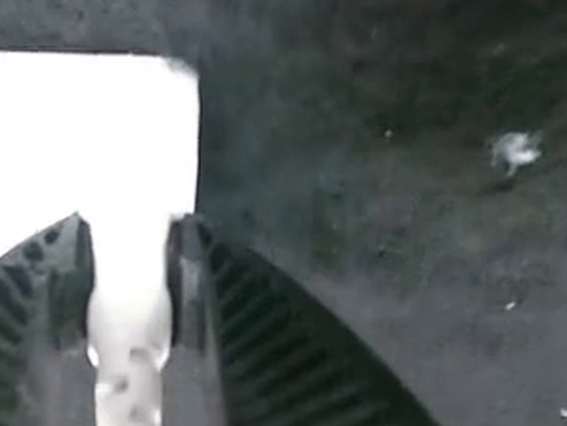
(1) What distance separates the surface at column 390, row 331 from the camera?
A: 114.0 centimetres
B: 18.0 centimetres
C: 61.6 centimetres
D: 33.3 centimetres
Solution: B
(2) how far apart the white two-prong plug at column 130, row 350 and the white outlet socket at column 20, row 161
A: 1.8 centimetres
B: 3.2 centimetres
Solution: B
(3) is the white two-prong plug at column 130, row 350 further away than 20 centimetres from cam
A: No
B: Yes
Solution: A
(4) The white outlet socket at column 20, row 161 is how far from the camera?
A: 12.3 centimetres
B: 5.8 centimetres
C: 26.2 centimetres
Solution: A
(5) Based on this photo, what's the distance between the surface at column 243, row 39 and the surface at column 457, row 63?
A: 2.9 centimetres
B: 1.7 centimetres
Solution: A
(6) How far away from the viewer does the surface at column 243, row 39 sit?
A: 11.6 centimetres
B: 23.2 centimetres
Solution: A
